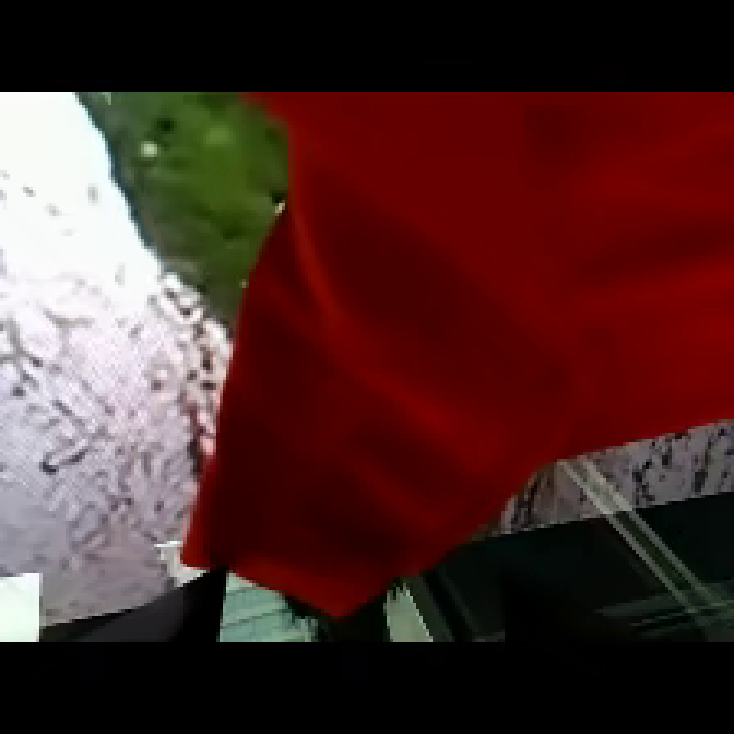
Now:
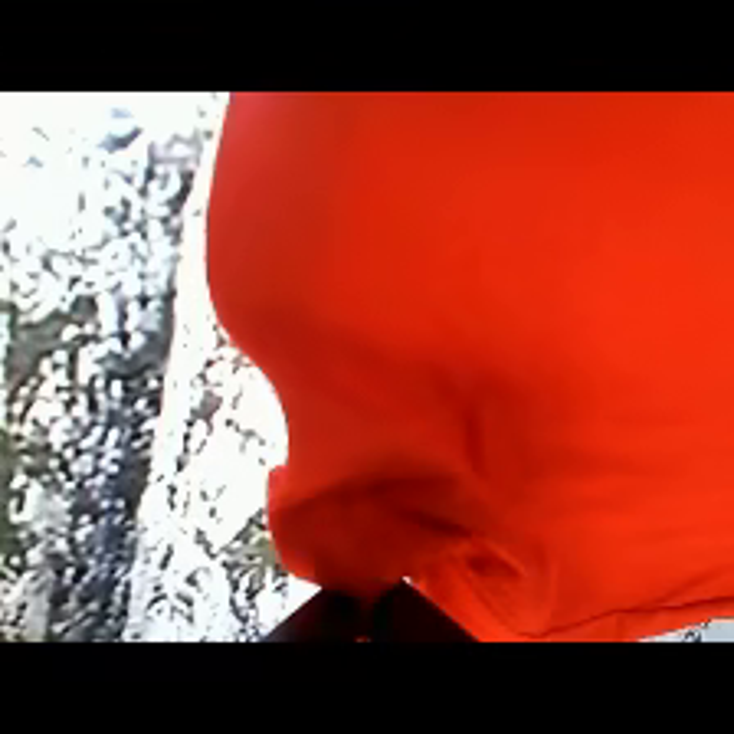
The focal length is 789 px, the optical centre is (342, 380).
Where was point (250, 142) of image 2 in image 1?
out of view
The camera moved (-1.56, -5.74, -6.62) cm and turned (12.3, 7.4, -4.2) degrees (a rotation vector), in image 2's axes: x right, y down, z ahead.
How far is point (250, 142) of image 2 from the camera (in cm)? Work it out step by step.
In image 1: out of view, so can't triangulate
Depth ≈ 15.5 cm
